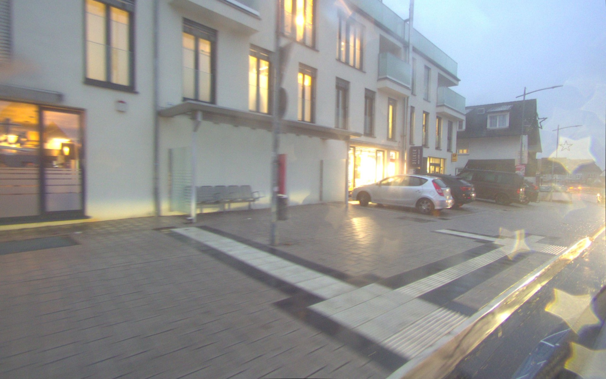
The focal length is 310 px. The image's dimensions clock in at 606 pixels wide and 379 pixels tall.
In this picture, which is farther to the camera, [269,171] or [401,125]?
[401,125]

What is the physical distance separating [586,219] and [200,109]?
16.8 m

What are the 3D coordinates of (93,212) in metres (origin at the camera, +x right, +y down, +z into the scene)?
(-5.21, 0.65, 7.97)

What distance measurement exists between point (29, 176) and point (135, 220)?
244 centimetres

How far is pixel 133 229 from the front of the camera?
6.99m

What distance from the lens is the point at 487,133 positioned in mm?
33872

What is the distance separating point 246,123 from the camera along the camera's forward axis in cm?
934

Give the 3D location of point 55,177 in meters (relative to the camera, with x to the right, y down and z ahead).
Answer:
(-5.90, -0.20, 7.59)

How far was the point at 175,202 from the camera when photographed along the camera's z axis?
9.41m

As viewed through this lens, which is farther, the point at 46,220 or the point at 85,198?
the point at 85,198

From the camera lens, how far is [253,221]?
8499 mm

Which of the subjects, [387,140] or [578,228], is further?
[387,140]

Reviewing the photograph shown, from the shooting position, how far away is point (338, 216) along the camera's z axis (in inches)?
398

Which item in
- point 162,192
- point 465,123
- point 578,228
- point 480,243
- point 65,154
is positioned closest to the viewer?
point 480,243

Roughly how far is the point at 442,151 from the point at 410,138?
22.1 ft

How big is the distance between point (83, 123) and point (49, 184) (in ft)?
5.32

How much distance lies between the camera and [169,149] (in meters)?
9.27

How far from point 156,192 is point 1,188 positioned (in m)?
3.22

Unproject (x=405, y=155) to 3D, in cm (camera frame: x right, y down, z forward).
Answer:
(675, -187, 1987)

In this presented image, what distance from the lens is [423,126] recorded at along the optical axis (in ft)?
71.8

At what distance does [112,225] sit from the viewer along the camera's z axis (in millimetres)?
8184

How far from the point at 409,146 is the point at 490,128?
68.6 ft

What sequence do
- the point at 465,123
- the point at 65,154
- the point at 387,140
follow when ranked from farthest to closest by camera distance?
the point at 465,123, the point at 387,140, the point at 65,154
